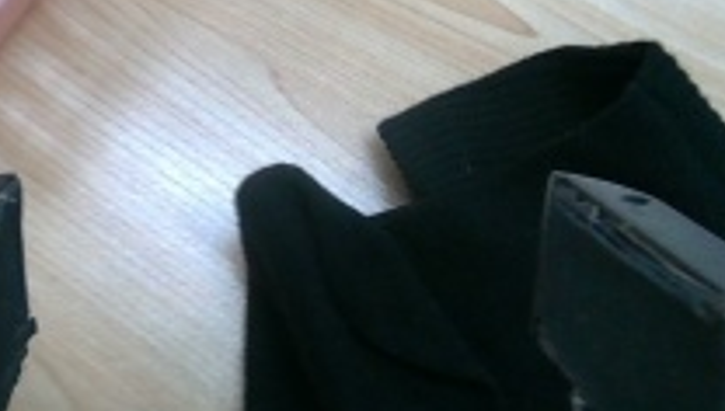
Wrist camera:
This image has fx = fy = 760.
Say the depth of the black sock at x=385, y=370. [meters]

It's roughly 0.194 m from the lens.

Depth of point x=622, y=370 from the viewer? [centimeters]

Approximately 8.8 cm.

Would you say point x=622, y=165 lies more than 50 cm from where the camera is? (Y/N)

N

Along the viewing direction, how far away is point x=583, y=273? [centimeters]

About 9.4 cm from the camera.

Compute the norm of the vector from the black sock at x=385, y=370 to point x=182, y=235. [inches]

It's about 2.4 in.

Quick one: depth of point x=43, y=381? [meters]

I'd say 0.180 m.

